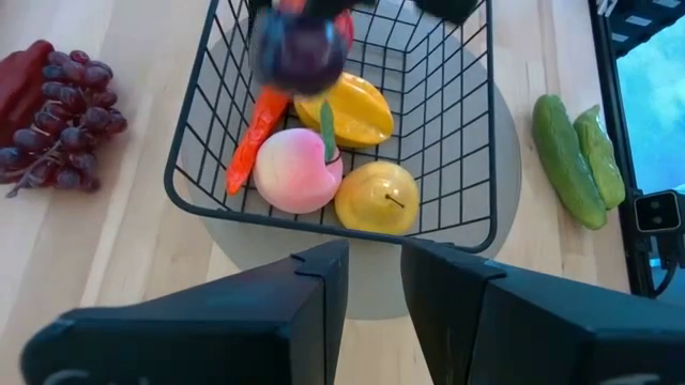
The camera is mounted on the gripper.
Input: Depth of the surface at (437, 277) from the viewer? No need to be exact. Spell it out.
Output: Eighty-one millimetres.
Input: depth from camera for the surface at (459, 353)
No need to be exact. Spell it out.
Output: Seventy-one millimetres.
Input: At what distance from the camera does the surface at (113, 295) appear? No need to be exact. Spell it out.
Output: Two hundred ninety-two millimetres.
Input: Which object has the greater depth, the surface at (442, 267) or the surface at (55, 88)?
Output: The surface at (55, 88).
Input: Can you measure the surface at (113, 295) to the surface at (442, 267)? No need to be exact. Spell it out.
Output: Three hundred fourteen millimetres.
